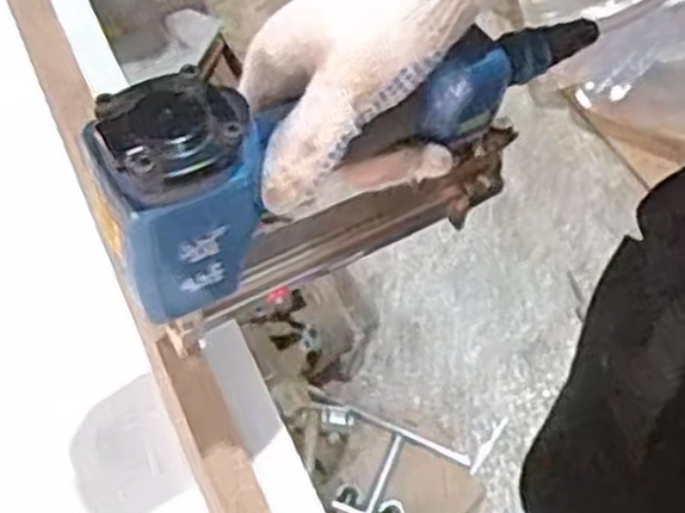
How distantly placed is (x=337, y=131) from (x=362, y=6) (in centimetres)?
5.5

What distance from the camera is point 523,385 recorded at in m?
1.420

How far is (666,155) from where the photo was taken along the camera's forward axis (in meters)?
1.567

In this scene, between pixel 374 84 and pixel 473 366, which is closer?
pixel 374 84

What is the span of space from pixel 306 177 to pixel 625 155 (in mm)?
1297

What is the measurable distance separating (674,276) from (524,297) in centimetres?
100.9

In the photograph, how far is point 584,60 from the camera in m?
1.628

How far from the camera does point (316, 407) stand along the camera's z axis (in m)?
1.377

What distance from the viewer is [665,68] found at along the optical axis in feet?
5.276

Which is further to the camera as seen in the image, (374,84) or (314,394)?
(314,394)

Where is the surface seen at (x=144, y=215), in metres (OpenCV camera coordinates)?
(-0.075, -0.016, 0.358)

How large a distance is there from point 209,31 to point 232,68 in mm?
78

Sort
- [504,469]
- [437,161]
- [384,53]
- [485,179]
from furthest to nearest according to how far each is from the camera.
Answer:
[504,469] > [485,179] > [437,161] > [384,53]

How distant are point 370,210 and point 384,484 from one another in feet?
2.958

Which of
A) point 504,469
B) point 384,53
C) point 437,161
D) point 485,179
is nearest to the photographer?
point 384,53

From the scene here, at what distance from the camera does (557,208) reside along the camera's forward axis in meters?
1.565

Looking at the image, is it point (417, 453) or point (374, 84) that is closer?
point (374, 84)

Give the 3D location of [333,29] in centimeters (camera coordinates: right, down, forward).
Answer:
(-0.4, -9.6, 39.5)

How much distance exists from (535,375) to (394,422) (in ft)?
0.729

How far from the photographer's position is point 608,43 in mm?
1630

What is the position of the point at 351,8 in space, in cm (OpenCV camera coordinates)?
(0.4, -10.5, 39.6)

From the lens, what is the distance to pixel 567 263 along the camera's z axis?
1.517 meters

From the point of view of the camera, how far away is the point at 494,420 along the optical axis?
4.570 feet
